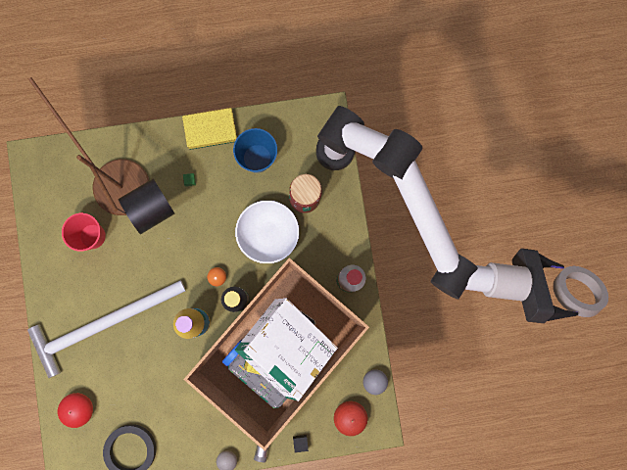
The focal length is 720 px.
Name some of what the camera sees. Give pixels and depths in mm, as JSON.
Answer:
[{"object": "box", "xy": [286, 349], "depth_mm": 1336}, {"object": "ball", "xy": [375, 382], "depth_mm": 1466}, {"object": "bottle", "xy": [235, 299], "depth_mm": 1388}, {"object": "jar", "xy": [305, 193], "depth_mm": 1426}]

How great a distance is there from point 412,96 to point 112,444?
142.2cm

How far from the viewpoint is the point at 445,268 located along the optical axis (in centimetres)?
134.3

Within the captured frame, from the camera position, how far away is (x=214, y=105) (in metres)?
2.298

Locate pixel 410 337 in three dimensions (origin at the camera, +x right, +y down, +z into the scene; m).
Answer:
(0.303, 0.318, 2.244)

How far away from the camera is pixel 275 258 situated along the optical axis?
4.953 ft

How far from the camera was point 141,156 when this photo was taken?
5.084ft

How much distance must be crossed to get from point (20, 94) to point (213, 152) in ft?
3.466

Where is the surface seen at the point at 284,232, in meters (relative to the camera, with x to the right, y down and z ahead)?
(-0.062, -0.005, 1.537)

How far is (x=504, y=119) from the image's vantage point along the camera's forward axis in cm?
232.2

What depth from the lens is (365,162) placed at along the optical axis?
2.295 meters

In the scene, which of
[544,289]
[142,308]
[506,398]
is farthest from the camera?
[506,398]

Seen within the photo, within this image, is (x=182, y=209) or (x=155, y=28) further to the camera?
(x=155, y=28)

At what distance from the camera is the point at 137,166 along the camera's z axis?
153.3cm

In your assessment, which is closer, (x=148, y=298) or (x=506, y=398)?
(x=148, y=298)

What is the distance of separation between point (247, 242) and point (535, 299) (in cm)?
58.9

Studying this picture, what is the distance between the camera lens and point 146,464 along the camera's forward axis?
57.58 inches

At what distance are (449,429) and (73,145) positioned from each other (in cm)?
139.5
